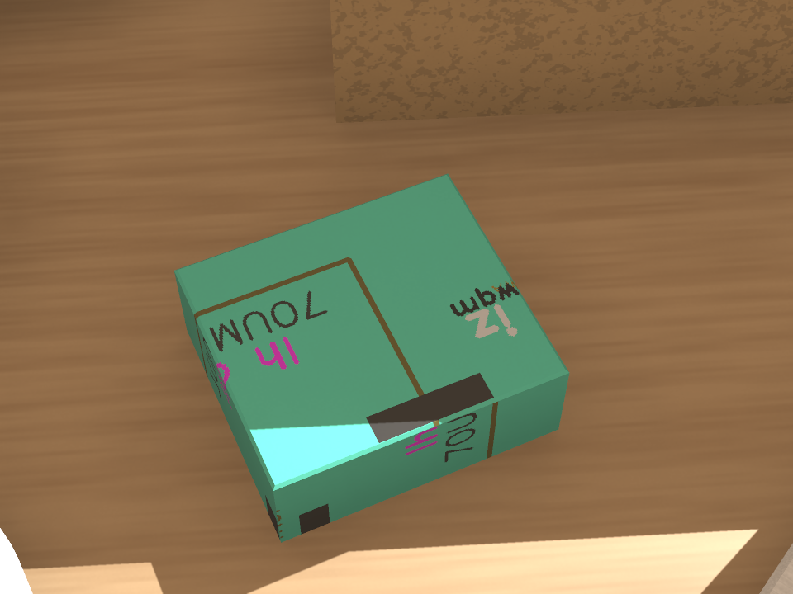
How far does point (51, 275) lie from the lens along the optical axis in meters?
0.40

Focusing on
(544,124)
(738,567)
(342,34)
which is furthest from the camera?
(544,124)

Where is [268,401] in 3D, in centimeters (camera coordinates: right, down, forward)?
(-3.1, 2.5, 34.3)

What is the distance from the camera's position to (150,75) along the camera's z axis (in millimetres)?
443

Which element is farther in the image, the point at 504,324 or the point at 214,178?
the point at 214,178

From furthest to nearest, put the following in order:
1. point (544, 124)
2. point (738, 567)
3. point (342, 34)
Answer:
point (544, 124) → point (342, 34) → point (738, 567)

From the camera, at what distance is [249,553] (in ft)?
1.16

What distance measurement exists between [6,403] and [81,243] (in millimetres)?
54

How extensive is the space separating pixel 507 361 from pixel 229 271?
2.93 inches

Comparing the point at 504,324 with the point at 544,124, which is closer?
the point at 504,324

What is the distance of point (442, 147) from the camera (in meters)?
0.43

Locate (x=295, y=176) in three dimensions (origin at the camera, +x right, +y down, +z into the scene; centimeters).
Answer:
(-3.0, -3.5, 42.1)

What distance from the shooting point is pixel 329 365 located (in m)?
0.35

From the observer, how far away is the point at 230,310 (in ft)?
1.18

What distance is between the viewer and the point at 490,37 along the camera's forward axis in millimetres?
406

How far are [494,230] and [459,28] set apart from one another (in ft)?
0.19

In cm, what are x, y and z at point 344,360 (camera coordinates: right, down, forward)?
(-1.3, 1.6, 35.0)

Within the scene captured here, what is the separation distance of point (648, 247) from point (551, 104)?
0.06 m

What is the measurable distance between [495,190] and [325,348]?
0.09m

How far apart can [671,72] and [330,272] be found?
0.421ft

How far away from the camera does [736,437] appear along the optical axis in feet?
1.22

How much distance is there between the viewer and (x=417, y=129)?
431mm

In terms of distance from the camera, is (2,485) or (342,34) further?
(342,34)
